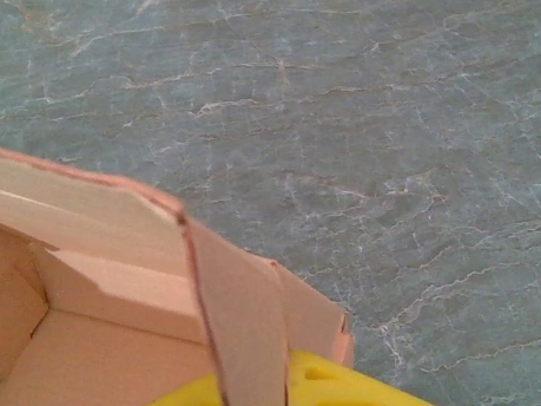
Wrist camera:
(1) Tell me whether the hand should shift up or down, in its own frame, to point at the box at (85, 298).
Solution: down
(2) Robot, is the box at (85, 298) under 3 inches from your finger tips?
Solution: no
